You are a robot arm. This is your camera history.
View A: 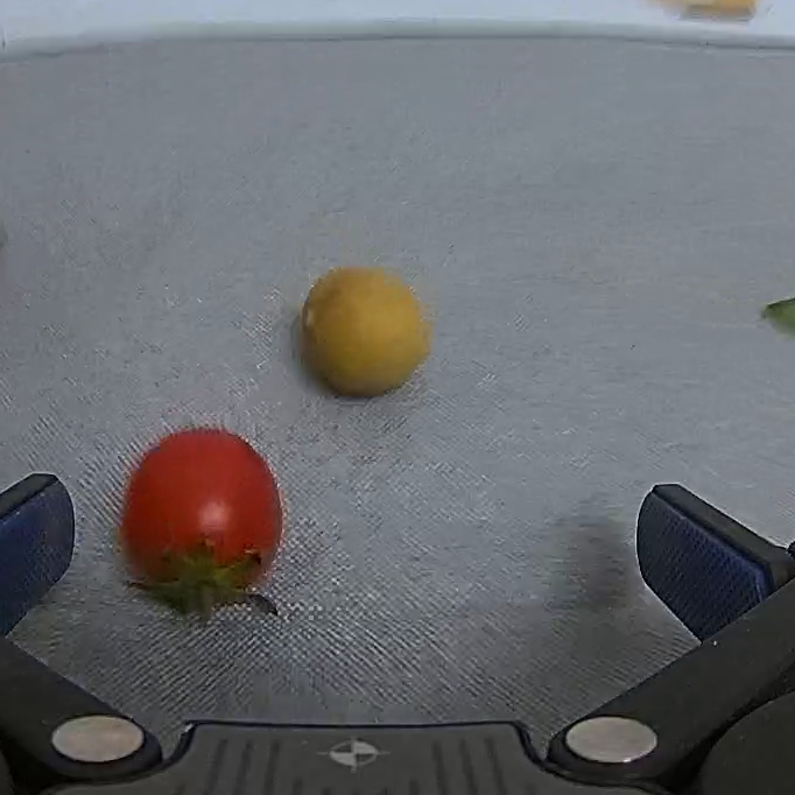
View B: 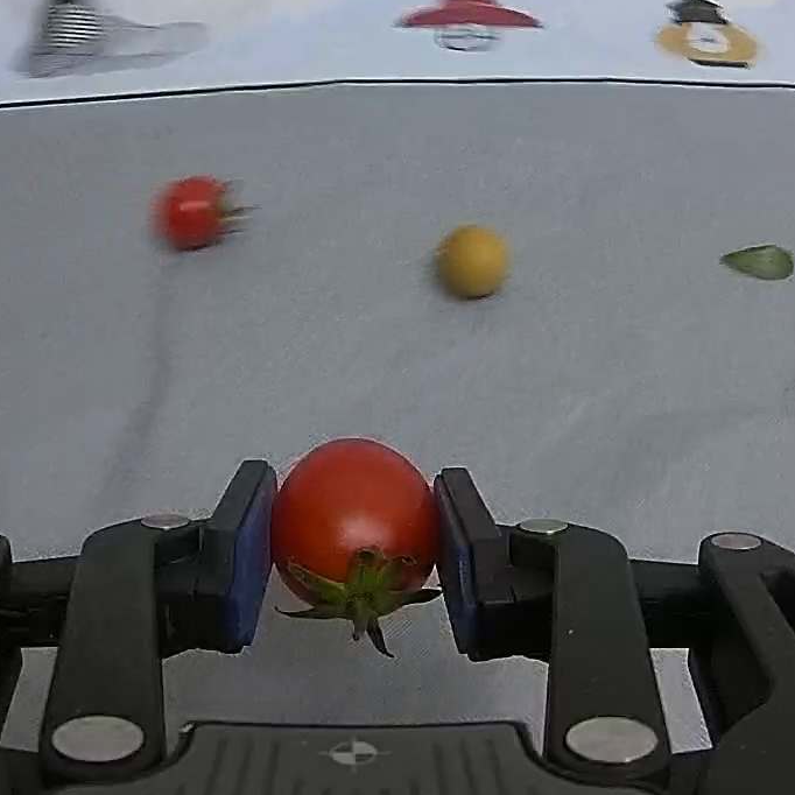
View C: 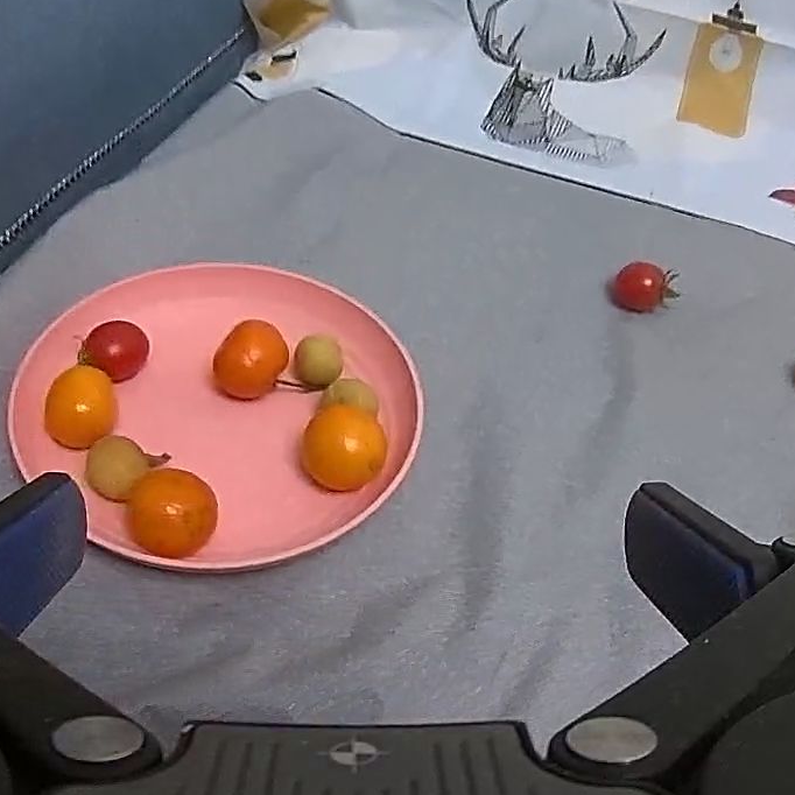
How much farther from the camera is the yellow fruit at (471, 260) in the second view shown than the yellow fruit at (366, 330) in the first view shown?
14 cm.
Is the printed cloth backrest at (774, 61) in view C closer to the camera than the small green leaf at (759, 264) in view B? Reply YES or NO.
NO.
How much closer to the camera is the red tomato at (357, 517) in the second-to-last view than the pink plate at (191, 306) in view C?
36 cm.
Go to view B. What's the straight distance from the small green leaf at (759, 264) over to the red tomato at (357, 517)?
27 cm.
